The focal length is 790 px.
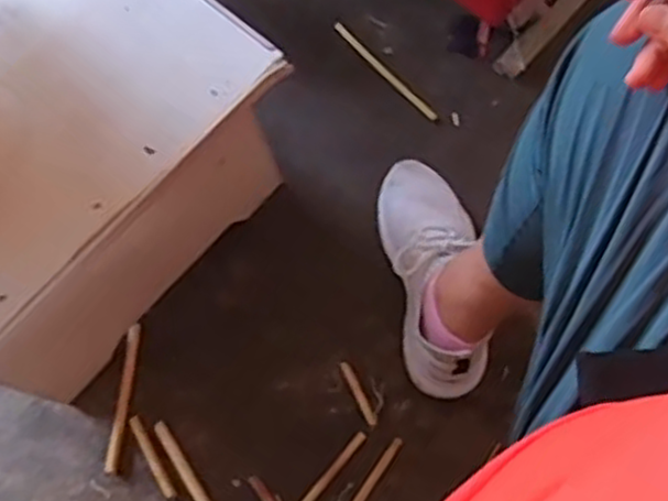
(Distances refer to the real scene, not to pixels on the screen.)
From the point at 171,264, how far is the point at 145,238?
1.73 inches

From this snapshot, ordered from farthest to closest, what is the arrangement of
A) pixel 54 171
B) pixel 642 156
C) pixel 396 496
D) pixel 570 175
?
pixel 396 496 → pixel 54 171 → pixel 570 175 → pixel 642 156

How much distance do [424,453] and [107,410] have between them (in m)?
0.34

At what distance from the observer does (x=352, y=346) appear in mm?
876

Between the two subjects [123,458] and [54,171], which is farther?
[123,458]

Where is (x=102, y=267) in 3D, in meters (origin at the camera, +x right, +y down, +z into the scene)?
(-0.223, 0.016, 0.832)

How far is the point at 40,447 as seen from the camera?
35.32 inches

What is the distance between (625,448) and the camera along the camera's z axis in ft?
1.11

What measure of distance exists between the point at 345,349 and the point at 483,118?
1.070 ft

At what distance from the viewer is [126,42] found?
2.399 ft

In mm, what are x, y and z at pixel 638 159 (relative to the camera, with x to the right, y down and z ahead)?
(182, -55, 451)

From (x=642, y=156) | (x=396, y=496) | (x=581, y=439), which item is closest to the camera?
(x=581, y=439)

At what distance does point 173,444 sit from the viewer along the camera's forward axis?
863mm

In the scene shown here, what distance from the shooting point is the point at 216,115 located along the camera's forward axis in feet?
2.32

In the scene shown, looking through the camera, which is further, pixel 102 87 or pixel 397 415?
pixel 397 415

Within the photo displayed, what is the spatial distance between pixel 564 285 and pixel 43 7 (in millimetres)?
528

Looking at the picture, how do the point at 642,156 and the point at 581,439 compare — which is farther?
the point at 642,156

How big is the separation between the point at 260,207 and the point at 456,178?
0.23 m

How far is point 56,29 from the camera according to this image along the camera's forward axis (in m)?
0.74

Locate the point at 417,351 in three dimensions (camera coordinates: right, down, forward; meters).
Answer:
(0.085, 0.101, 0.793)

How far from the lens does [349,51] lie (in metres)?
0.97

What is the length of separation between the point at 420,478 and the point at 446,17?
0.56m

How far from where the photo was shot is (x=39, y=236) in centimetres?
69.3
